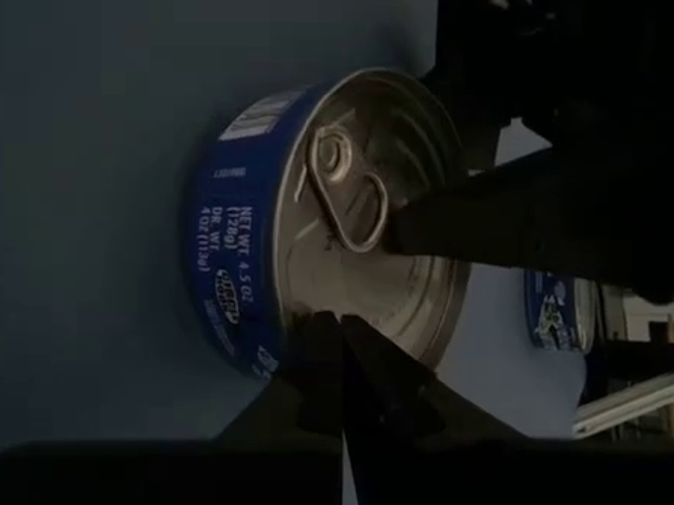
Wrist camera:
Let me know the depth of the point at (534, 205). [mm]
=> 126 mm
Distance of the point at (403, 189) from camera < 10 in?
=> yep
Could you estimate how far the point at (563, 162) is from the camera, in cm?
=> 12.8 cm
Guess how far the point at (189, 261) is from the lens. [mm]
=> 114 mm
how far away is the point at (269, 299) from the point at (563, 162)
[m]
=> 0.083 m
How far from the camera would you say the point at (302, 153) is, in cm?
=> 11.0 cm
